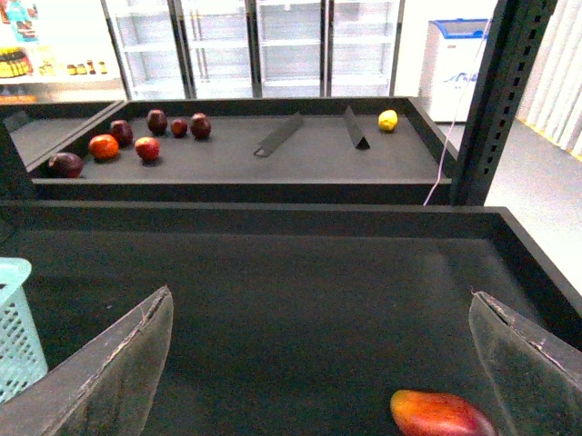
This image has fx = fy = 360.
In the approach direction, what's the distance between the fingertips and the orange-yellow fruit at (443, 413), in centimeters? Use a full sentence.
Depth-wise, along the approach, the orange-yellow fruit at (443, 413) lies in front of the fingers by 18.1 cm.

how far left right up down to get on the orange-yellow fruit at (443, 413)
Use centimeters. Use a full sentence.
To point right at the orange-yellow fruit at (443, 413), I need to shift 17.3 cm right and 34.3 cm down.

